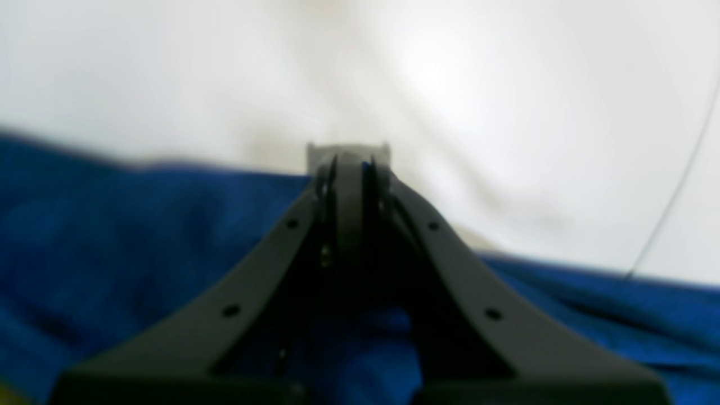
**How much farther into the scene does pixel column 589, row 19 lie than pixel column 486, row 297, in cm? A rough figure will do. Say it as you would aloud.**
Four centimetres

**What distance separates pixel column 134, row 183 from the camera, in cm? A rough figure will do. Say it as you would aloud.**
Thirteen centimetres

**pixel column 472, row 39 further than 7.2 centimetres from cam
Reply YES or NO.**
YES

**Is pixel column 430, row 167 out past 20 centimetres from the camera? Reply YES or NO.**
NO

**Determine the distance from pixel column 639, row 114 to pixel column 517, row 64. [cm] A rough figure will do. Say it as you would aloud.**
Five centimetres

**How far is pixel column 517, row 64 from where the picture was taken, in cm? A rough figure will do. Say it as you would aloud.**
Eleven centimetres

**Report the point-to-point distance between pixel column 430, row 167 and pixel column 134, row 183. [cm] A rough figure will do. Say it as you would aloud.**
Twelve centimetres

